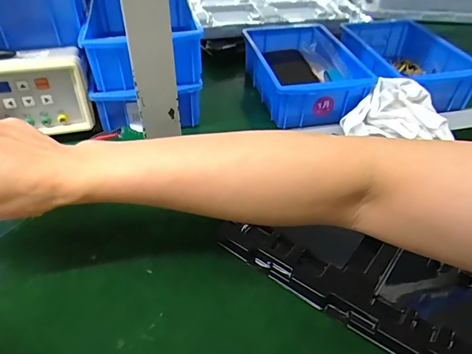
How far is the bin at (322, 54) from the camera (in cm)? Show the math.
Edge pixels: (251, 76), (377, 76)
Physical size: about 18.9 cm
Size in pixels = 377 - 251 = 126 px
Focal length: about 400 px
Depth = focal length * physical size / size in pixels = 400 * 18.9 / 126 = 60.0 cm
